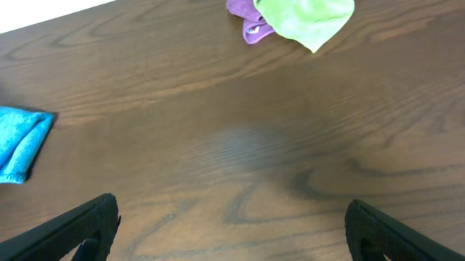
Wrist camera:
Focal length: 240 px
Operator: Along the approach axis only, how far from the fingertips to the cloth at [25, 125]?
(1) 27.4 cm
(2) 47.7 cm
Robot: (1)
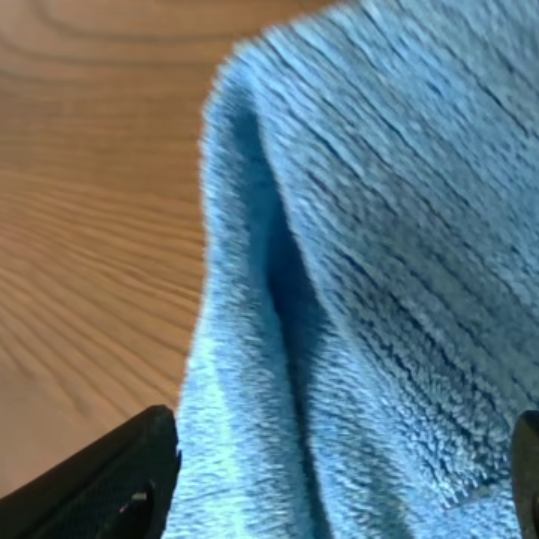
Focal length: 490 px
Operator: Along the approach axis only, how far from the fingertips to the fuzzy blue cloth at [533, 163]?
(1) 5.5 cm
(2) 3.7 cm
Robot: (2)
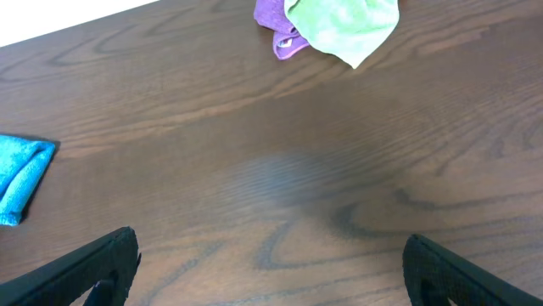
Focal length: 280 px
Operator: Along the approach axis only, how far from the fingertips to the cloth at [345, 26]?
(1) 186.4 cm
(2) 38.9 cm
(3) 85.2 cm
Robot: (2)
